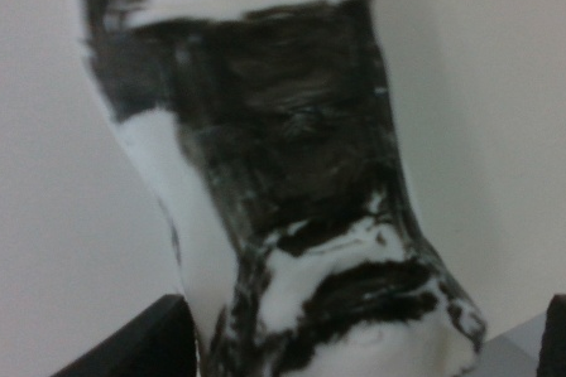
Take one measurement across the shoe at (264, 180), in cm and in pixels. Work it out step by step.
Real span: about 4.2 cm
Edges: (166, 213), (395, 137)
Span in pixels = sqrt((395 - 166)^2 + (213 - 137)^2) = 241 px
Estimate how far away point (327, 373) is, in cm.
8.9
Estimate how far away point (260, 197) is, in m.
0.09
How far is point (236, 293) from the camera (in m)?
0.09
